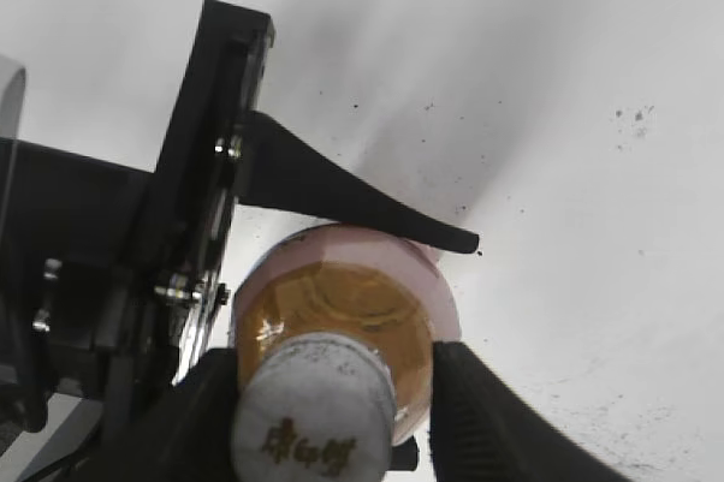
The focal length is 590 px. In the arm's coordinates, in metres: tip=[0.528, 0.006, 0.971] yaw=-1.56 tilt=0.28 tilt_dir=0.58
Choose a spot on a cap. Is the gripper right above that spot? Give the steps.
Cap: at (310, 440)
Going straight down, the gripper lands at: (336, 389)
Gap right in the picture ≈ -0.001 m
Gap up in the picture ≈ 0.001 m
Picture right, in the arm's axes = (cos(yaw), sin(yaw)) = (cos(-1.56), sin(-1.56)) = (0.011, -1.000)
Picture up, in the arm's axes = (-sin(yaw), cos(yaw)) = (1.000, 0.011)
Move = gap right × picture right + gap up × picture up = -0.001 × (0.011, -1.000) + 0.001 × (1.000, 0.011) = (0.001, 0.001) m
Target = tip + move = (0.528, 0.006) + (0.001, 0.001) = (0.529, 0.007) m
Length of the move = √(0.001² + 0.001²) = 0.001 m
Lined up (within 0.02 m)? 0.001 < 0.02, so yes
